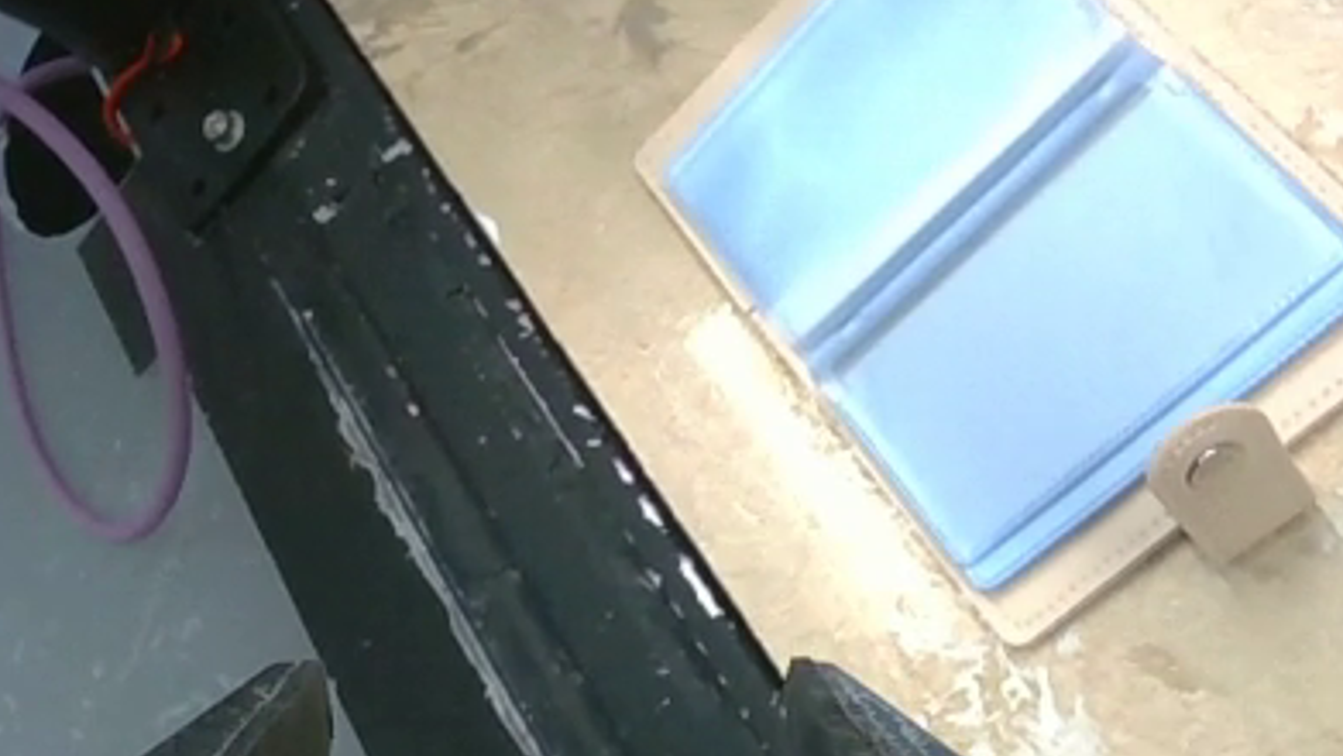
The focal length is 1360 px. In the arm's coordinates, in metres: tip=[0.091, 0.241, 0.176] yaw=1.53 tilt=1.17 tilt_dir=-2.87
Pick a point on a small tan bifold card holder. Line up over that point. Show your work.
Small tan bifold card holder: at (1039, 259)
Spot straight below the gripper: (1017, 739)
Offset right in the picture: about 0.013 m
Offset up in the picture: about 0.099 m
Picture right, in the arm's axes = (cos(yaw), sin(yaw)) = (cos(1.53), sin(1.53)) = (0.041, 0.999)
Picture up, in the arm's axes = (-sin(yaw), cos(yaw)) = (-0.999, 0.041)
Move = offset right * picture right + offset up * picture up = 0.013 * (0.041, 0.999) + 0.099 * (-0.999, 0.041) = (-0.098, 0.017) m
New position = tip + move = (0.091, 0.241) + (-0.098, 0.017) = (-0.007, 0.258) m
Distance to move = sqrt((-0.098)^2 + 0.017^2) = 0.099 m
Lined up already (within 0.02 m)? 0.099 >= 0.02, so no
